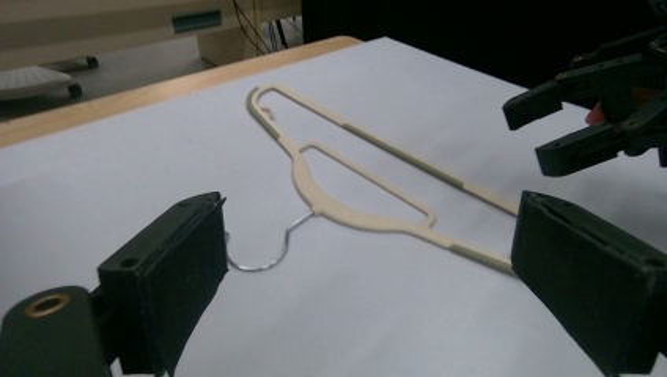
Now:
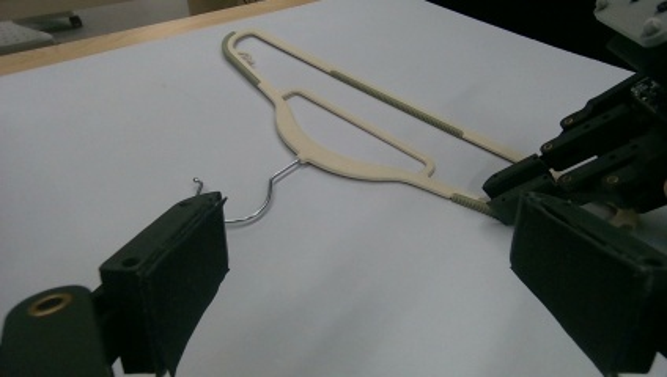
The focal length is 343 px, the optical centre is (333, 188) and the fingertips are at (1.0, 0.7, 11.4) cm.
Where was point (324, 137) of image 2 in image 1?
[336, 189]
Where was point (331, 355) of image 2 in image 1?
out of view
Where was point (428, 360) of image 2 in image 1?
out of view
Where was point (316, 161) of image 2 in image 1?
[328, 213]
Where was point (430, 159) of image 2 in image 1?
[431, 210]
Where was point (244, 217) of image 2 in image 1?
[261, 264]
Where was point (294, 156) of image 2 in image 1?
[309, 207]
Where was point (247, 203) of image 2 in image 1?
[265, 251]
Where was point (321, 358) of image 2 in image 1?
out of view
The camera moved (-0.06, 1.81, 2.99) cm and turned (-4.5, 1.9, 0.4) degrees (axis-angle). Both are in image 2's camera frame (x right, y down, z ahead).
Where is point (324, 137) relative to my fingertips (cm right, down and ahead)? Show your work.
In image 1: (336, 189)
Lens distortion: small
With the camera's turn undone = (336, 189) rotated by (4.5, -1.9, -0.4) degrees = (325, 162)
Disparity in y = 162 - 137 = 25 px
Pixels from centre = 162 - 188 = -26 px
Depth = (focal length * move down - pixels from centre * move ahead) / disparity = (343 * 1.81 - (-26) * 2.99) / 25 = (620.83 - (-77.74)) / 25 = 698.57 / 25 = 27.9 cm
Right of the camera = (x - centre x) * depth / focal length = (324 - 333) * 27.9 / 343 = -0.7 cm
Down from the camera = (y - centre y) * depth / focal length = (137 - 188) * 27.9 / 343 = -4.1 cm
Offset = (right, down, depth) - fingertips = (-0.7, -4.1, 27.9) - (1.0, 0.7, 11.4) = (-1.7, -4.8, 16.5) cm
Would the fingertips close on that exact spot? no
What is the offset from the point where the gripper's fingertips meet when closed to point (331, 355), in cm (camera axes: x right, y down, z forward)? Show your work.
In image 1: out of view, so can't triangulate
Depth by eye: about 16.1 cm
Right of the camera = (x - centre x) * depth / focal length = (331 - 333) * 16.1 / 343 = -0.1 cm
Down from the camera = (y - centre y) * depth / focal length = (355 - 188) * 16.1 / 343 = 7.8 cm
Offset = (right, down, depth) - fingertips = (-0.1, 7.8, 16.1) - (1.0, 0.7, 11.4) = (-1.1, 7.1, 4.7) cm
Would the fingertips close on that exact spot? no
